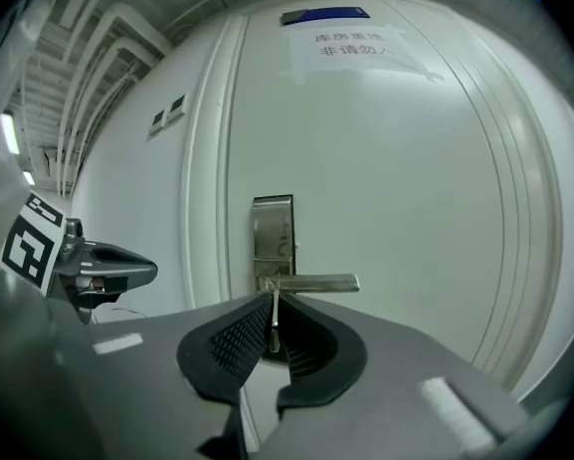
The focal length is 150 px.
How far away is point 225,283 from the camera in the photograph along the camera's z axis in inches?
10.78

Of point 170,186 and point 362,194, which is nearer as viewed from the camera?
point 362,194

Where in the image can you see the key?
[275, 340]

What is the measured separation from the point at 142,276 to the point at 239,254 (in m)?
0.155

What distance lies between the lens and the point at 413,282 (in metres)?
0.190

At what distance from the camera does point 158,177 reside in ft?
1.098

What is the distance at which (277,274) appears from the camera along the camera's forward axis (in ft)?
0.761

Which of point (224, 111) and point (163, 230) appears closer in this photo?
point (224, 111)

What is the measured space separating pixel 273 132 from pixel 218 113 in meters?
0.160

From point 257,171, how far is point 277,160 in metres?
0.040

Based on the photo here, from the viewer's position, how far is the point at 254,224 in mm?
244

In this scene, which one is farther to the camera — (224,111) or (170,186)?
(170,186)

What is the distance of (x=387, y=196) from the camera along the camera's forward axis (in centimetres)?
20.0

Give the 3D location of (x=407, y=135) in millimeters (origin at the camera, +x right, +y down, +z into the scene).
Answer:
(200, -152, 186)

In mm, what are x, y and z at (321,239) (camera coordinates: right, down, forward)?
(53, 14, 225)

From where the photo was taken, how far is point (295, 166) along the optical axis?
23.3 cm

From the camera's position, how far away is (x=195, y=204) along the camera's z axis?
0.892 ft

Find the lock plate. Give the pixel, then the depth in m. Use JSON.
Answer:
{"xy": [273, 236], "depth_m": 0.234}

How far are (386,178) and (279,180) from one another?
0.169 metres
